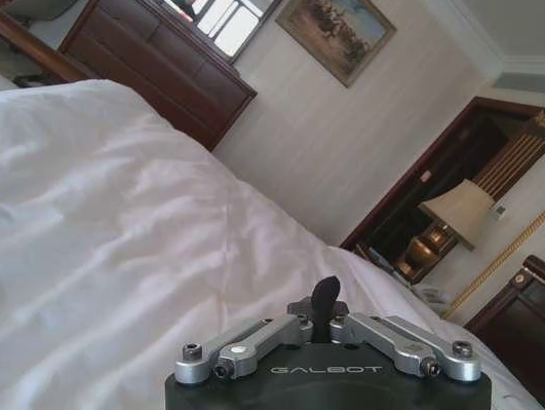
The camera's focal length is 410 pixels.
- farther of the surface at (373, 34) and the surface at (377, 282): the surface at (373, 34)
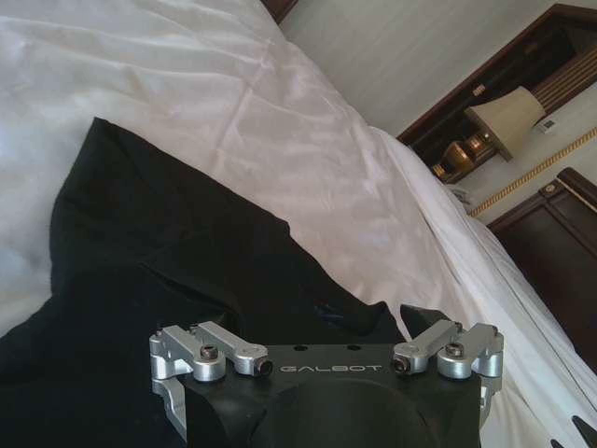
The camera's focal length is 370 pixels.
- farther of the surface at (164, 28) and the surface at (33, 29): the surface at (164, 28)
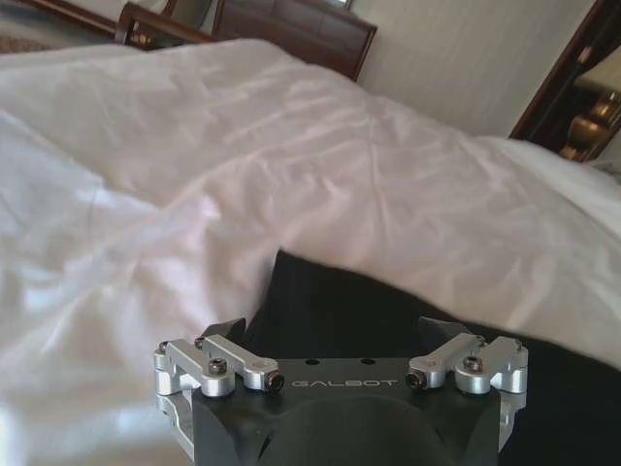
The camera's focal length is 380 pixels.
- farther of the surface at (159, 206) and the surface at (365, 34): the surface at (365, 34)
